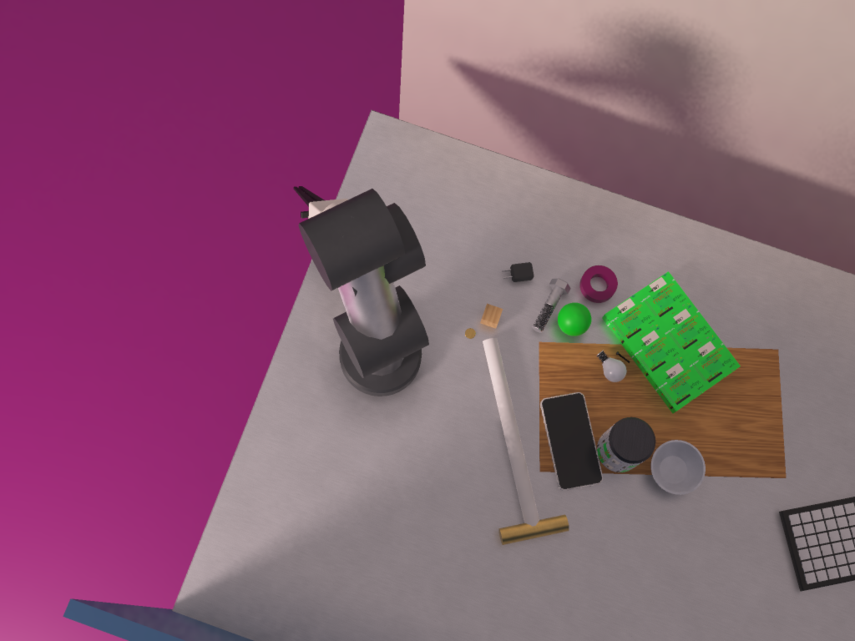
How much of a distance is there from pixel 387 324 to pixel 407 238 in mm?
147

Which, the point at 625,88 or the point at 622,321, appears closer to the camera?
the point at 622,321

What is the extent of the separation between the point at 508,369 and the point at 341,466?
1.054ft

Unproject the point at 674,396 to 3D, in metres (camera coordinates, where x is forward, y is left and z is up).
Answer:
(1.912, -0.410, -0.127)

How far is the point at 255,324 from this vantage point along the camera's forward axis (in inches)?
103.41

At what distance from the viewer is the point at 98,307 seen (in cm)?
262.1

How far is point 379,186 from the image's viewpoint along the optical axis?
79.26 inches

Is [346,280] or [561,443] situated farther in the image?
[561,443]

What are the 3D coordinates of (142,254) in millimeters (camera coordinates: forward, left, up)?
(2658, 658, 153)

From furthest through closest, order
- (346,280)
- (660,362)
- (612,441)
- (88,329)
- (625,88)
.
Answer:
(88,329), (625,88), (660,362), (612,441), (346,280)

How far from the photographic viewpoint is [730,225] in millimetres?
2479

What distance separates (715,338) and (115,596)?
137.9 cm

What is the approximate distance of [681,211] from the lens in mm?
2495

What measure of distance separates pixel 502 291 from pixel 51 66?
55.91 inches

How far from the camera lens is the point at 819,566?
1.859m

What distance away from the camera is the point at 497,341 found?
1929 millimetres

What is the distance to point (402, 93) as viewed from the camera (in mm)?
2420
